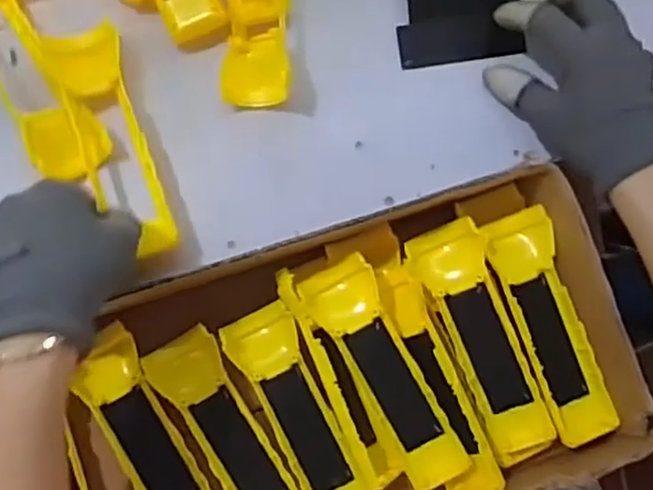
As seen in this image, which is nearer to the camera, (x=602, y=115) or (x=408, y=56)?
(x=602, y=115)

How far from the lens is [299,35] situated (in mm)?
496

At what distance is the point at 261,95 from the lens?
0.466 meters

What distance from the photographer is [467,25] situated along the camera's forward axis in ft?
1.596

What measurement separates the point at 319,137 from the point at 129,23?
153 mm

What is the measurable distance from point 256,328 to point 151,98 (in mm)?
177

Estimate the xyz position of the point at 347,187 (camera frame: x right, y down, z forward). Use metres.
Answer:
(0.015, -0.040, 0.484)

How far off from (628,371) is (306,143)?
26.8cm

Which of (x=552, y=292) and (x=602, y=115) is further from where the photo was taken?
(x=552, y=292)

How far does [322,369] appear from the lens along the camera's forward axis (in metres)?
0.464

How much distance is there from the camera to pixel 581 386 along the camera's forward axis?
0.483 meters

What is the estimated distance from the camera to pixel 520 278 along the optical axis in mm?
483

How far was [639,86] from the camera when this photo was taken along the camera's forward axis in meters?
0.449

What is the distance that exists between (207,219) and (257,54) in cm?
11.7

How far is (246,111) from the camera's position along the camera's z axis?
477mm

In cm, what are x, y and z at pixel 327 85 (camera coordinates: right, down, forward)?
(0.1, -11.4, 49.0)

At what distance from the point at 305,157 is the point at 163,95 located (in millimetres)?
108

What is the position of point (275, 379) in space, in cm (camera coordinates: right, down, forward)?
(-3.6, 9.6, 48.2)

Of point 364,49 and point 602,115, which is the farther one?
point 364,49

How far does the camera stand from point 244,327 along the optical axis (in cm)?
49.0

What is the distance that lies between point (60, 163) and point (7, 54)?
101mm
